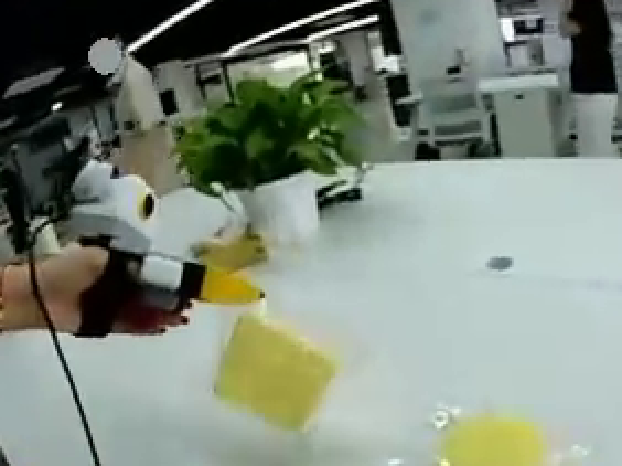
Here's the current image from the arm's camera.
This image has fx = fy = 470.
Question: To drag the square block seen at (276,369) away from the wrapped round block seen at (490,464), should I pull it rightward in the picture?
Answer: No.

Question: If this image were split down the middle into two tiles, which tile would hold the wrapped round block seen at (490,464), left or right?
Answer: Right.

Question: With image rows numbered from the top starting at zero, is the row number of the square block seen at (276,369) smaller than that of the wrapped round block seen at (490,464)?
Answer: Yes.

